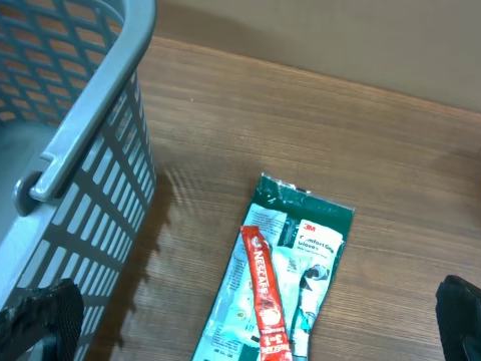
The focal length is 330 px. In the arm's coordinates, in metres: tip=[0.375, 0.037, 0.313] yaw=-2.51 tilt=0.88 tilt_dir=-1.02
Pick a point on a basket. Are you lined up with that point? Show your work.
Basket: pixel (51, 170)
Spot straight below the gripper: (240, 317)
Error right in the image ≈ -0.096 m
Error up in the image ≈ 0.055 m
Image right, in the arm's axes = (cos(yaw), sin(yaw)) = (cos(-2.51), sin(-2.51)) = (-0.807, -0.590)
Image up, in the arm's axes = (-sin(yaw), cos(yaw)) = (0.590, -0.807)
Move = error right × image right + error up × image up = -0.096 × (-0.807, -0.590) + 0.055 × (0.590, -0.807) = (0.110, 0.012) m
Target = tip + move = (0.375, 0.037) + (0.110, 0.012) = (0.485, 0.049) m
Distance to move = √(0.110² + 0.012²) = 0.111 m
Lined up (within 0.02 m)? 0.111 ≥ 0.02, so no
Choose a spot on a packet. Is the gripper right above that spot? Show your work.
Packet: pixel (285, 210)
Spot straight below the gripper: (240, 317)
Error right in the image ≈ 0.054 m
Error up in the image ≈ 0.134 m
Image right, in the arm's axes = (cos(yaw), sin(yaw)) = (cos(-2.51), sin(-2.51)) = (-0.807, -0.590)
Image up, in the arm's axes = (-sin(yaw), cos(yaw)) = (0.590, -0.807)
Move = error right × image right + error up × image up = 0.054 × (-0.807, -0.590) + 0.134 × (0.590, -0.807) = (0.035, -0.140) m
Target = tip + move = (0.375, 0.037) + (0.035, -0.140) = (0.410, -0.103) m
Distance to move = √(0.035² + (-0.140)²) = 0.144 m
Lined up (within 0.02 m)? 0.144 ≥ 0.02, so no
